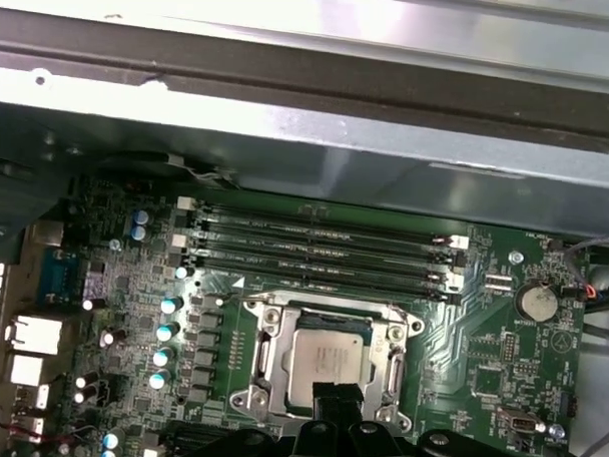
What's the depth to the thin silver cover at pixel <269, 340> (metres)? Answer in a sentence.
Seen from the camera, the thin silver cover at pixel <269, 340> lies at a depth of 0.220 metres.

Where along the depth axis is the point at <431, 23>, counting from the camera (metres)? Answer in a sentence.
Looking through the camera, the point at <431, 23> is about 0.260 metres away.

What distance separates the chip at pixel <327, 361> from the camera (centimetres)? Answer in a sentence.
In camera coordinates, the chip at pixel <327, 361> has a depth of 21.5 centimetres.

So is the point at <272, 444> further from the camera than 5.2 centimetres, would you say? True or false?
true

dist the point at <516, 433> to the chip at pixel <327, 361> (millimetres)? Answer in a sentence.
Measured in 3D, the distance from the point at <516, 433> to the chip at pixel <327, 361> is 115 millimetres.

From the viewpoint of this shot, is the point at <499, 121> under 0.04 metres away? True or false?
false

